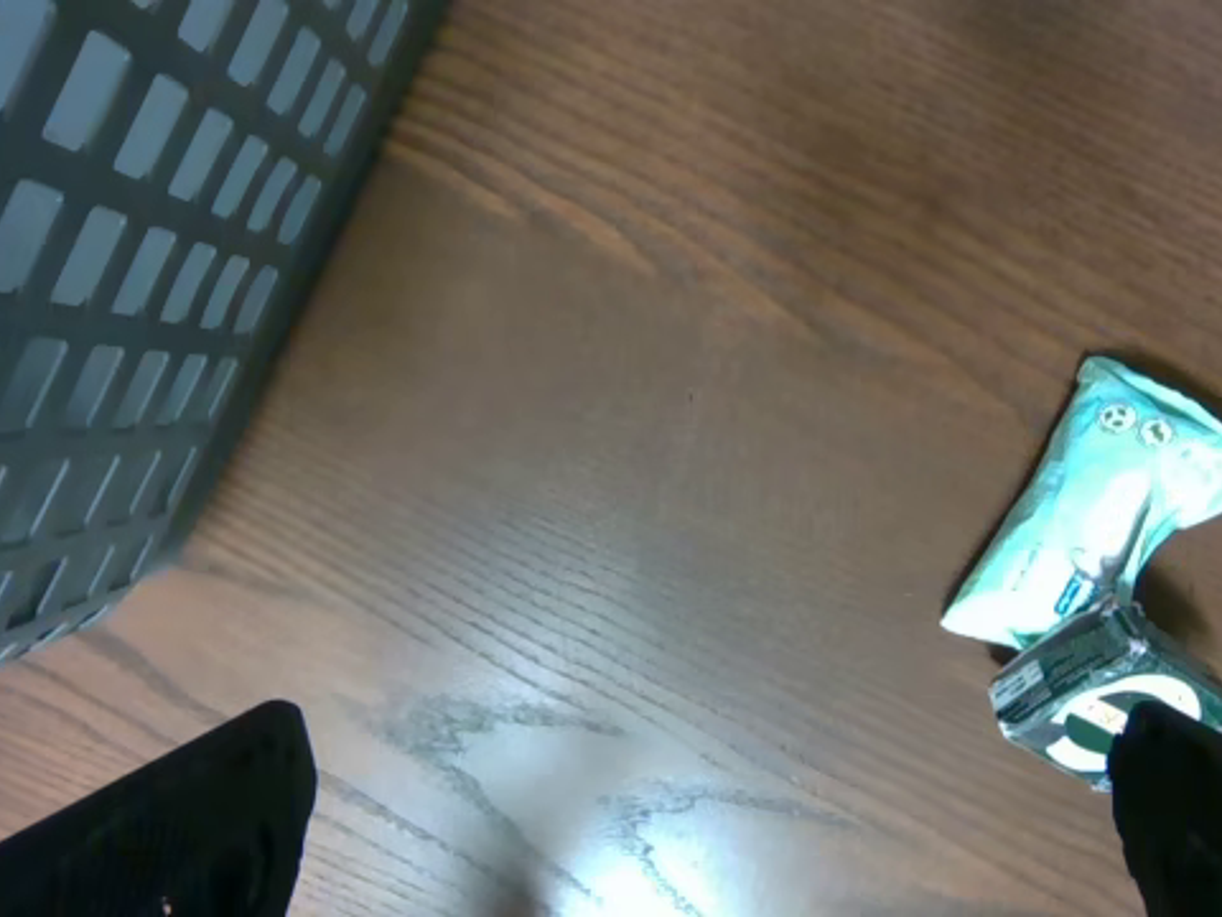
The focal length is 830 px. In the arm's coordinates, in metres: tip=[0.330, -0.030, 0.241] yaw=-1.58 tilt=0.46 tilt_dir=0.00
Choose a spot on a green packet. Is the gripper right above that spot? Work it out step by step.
Green packet: pixel (1108, 663)
Spot straight below the gripper: (700, 546)
Offset right in the image ≈ 0.144 m
Offset up in the image ≈ -0.035 m
Image right, in the arm's axes = (cos(yaw), sin(yaw)) = (cos(-1.58), sin(-1.58)) = (-0.009, -1.000)
Image up, in the arm's axes = (-sin(yaw), cos(yaw)) = (1.000, -0.009)
Move = offset right × image right + offset up × image up = 0.144 × (-0.009, -1.000) + (-0.035) × (1.000, -0.009) = (-0.036, -0.144) m
Target = tip + move = (0.330, -0.030) + (-0.036, -0.144) = (0.294, -0.174) m
Distance to move = √((-0.036)² + (-0.144)²) = 0.148 m
Lined up (within 0.02 m)? 0.148 ≥ 0.02, so no
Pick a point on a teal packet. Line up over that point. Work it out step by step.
Teal packet: pixel (1146, 469)
Spot straight below the gripper: (700, 546)
Offset right in the image ≈ 0.168 m
Offset up in the image ≈ 0.034 m
Image right, in the arm's axes = (cos(yaw), sin(yaw)) = (cos(-1.58), sin(-1.58)) = (-0.009, -1.000)
Image up, in the arm's axes = (-sin(yaw), cos(yaw)) = (1.000, -0.009)
Move = offset right × image right + offset up × image up = 0.168 × (-0.009, -1.000) + 0.034 × (1.000, -0.009) = (0.032, -0.168) m
Target = tip + move = (0.330, -0.030) + (0.032, -0.168) = (0.362, -0.198) m
Distance to move = √(0.032² + (-0.168)²) = 0.171 m
Lined up before the move (within 0.02 m)? 0.171 ≥ 0.02, so no
